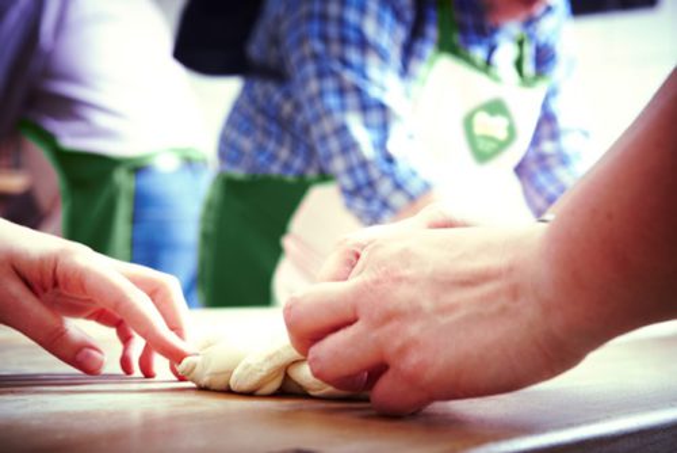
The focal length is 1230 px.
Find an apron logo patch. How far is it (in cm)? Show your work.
Location: (489, 130)
Opposite edges: (481, 163), (497, 99)
Size in pixels = √((497 - 481)² + (163 - 99)²) = 66 px
Actual size ≈ 8.5 cm
Depth = focal length × actual size / size in pixels = 1230 × 8.5 / 66 = 158.4 cm
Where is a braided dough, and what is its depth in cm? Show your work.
Location: (255, 366)
Opposite edges: (187, 357), (354, 394)
Size in pixels = √((354 - 187)² + (394 - 357)²) = 171 px
Actual size ≈ 10.1 cm
Depth = focal length × actual size / size in pixels = 1230 × 10.1 / 171 = 72.6 cm
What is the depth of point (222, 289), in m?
1.78
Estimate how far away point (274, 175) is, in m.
1.69
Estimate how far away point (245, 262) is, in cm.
175.4
